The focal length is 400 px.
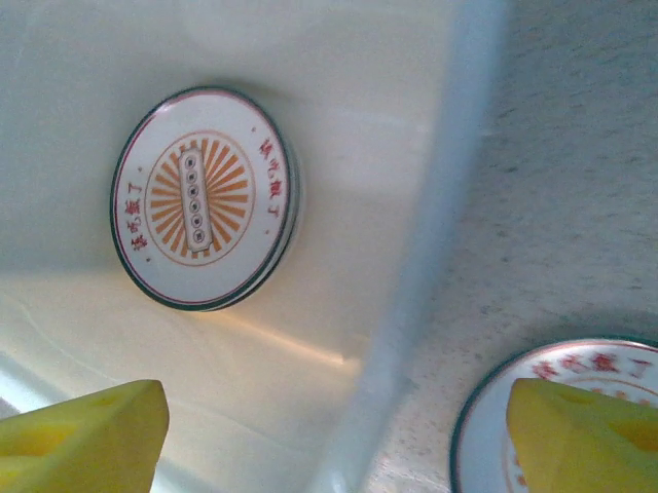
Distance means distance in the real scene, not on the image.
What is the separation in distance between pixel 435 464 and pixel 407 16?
0.326 metres

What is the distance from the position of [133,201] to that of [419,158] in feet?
0.826

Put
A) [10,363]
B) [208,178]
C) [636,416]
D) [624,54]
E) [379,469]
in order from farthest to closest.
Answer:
[10,363] → [208,178] → [379,469] → [624,54] → [636,416]

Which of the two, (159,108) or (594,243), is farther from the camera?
(159,108)

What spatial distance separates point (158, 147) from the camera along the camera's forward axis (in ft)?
1.148

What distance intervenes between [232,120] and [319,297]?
0.507ft

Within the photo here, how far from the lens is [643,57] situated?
24.4 cm

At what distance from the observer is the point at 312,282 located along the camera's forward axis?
0.323 m

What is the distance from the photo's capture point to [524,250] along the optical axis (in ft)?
0.867

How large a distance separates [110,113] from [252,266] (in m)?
0.268

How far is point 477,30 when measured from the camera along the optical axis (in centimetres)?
28.2

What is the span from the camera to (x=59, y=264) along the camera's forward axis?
0.444 m

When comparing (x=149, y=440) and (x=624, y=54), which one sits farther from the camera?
(x=624, y=54)

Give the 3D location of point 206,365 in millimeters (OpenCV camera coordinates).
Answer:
(-111, 103, 359)

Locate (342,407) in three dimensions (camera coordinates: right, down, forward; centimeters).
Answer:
(0.9, 12.0, 30.7)

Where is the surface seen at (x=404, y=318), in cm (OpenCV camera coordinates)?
(5.4, 5.0, 29.2)

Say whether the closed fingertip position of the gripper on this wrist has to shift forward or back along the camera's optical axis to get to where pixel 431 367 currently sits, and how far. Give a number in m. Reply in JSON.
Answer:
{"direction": "forward", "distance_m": 0.190}

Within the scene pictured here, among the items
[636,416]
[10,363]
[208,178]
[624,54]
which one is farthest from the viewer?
[10,363]

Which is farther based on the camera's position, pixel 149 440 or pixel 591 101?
pixel 591 101

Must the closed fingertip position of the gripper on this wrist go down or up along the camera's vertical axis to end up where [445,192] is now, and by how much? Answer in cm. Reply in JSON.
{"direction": "up", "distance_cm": 7.6}

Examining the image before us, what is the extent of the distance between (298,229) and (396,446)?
17.9 cm

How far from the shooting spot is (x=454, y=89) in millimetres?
287

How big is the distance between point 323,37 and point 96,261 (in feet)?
1.046

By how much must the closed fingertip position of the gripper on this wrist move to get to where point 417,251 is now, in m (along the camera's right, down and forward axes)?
(0.061, -0.034, 0.197)

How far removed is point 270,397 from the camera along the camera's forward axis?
1.089 ft

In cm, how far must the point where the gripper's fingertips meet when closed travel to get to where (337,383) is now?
22.7

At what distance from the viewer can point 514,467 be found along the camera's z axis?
25.3cm
